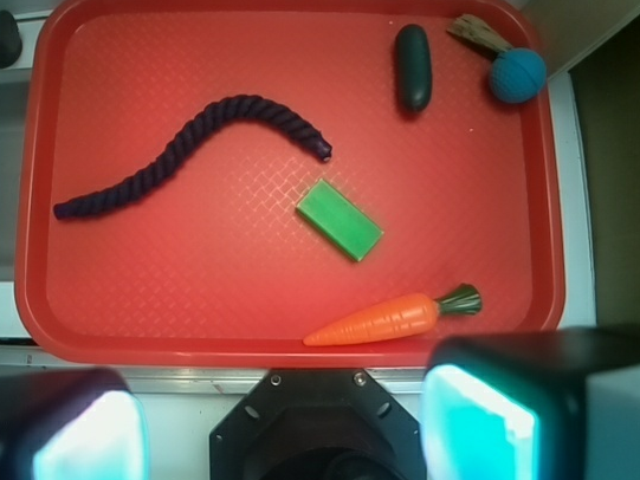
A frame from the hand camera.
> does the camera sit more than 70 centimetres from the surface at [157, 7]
no
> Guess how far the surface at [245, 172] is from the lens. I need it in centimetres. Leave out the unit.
29.9
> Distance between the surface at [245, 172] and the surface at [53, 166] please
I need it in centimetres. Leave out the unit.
15.1
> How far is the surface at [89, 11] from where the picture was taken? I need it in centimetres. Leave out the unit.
29.5
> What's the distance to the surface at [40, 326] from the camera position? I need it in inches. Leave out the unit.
9.9
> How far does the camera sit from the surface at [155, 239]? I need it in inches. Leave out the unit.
11.2
